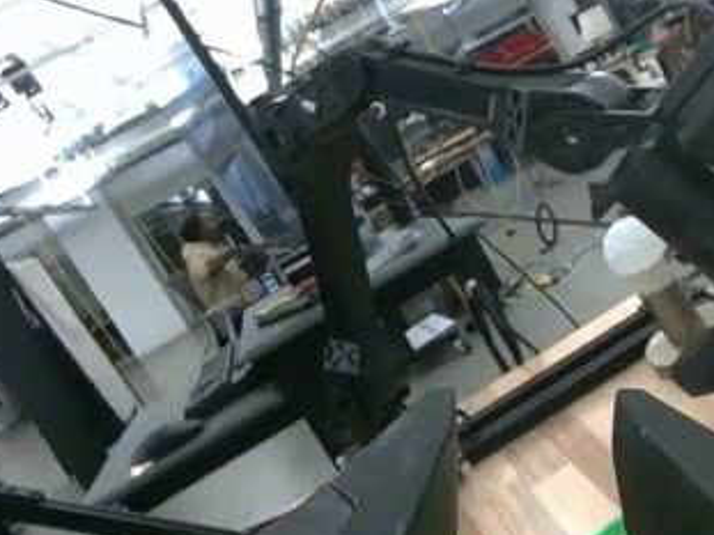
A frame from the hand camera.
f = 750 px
Question: Can you tell if the spot at pixel (67, 272) is closer to the camera than the spot at pixel (373, 198)?
A. Yes
B. No
Answer: B

Question: Can you tell if the spot at pixel (701, 212) is closer to the camera than the spot at pixel (492, 320)?
A. Yes
B. No
Answer: A

Question: Can you tell if the spot at pixel (203, 210) is closer to the camera than the spot at pixel (664, 416)?
A. Yes
B. No
Answer: B

Question: Please give distance of the spot at pixel (67, 272) from the spot at pixel (664, 416).
A. 4.68 metres
B. 2.32 metres
Answer: A

Question: How far from the camera would you say the spot at pixel (180, 345) is?
A. 2.15 metres
B. 4.55 metres
Answer: B

